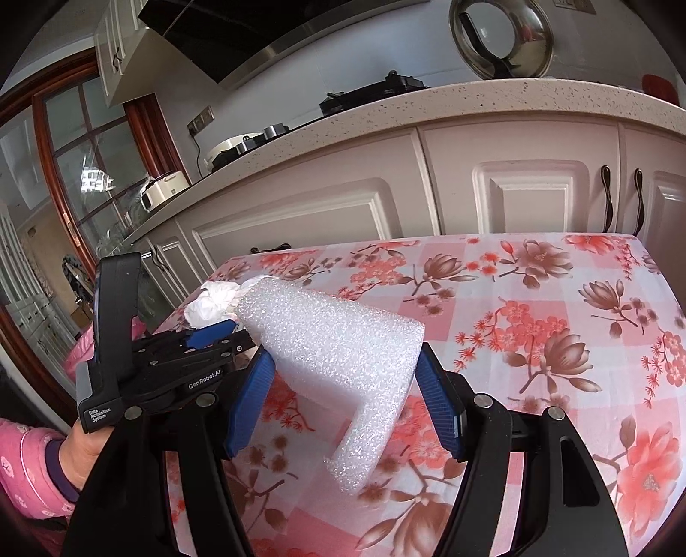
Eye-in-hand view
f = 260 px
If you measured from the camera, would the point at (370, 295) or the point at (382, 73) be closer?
the point at (370, 295)
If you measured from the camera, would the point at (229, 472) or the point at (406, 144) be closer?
the point at (229, 472)
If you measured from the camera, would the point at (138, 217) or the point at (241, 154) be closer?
the point at (241, 154)
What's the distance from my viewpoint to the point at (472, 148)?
28 cm
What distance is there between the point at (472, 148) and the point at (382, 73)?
66 cm
